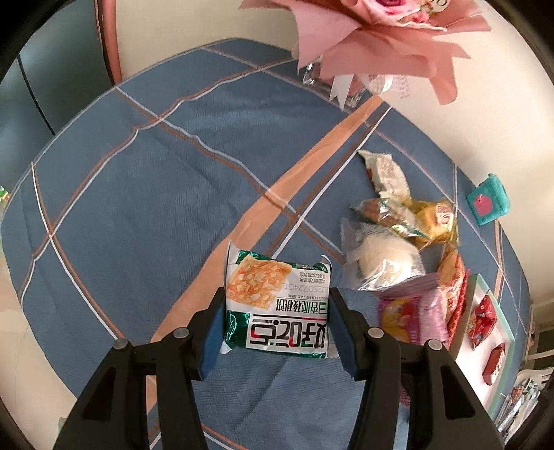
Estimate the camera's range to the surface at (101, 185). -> approximately 174mm
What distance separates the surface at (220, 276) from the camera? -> approximately 171mm
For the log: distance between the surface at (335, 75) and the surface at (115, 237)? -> approximately 294mm
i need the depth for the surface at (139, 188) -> approximately 181mm
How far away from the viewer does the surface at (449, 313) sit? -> approximately 169mm
